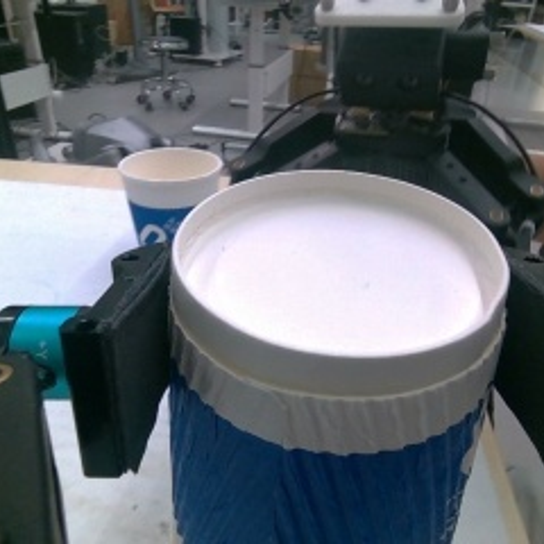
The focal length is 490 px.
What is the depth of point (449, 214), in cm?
10.7
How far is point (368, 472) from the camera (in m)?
0.076
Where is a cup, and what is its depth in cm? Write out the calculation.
Position in the image: (159, 198)
Edges: (130, 203), (218, 179)
Size in pixels = sqrt((218 - 130)**2 + (203 - 179)**2) = 91 px
True size ~ 6.8 cm
Distance from the camera = focal length * true size / size in pixels = 490 * 6.8 / 91 = 36.6 cm
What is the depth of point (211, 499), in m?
0.087
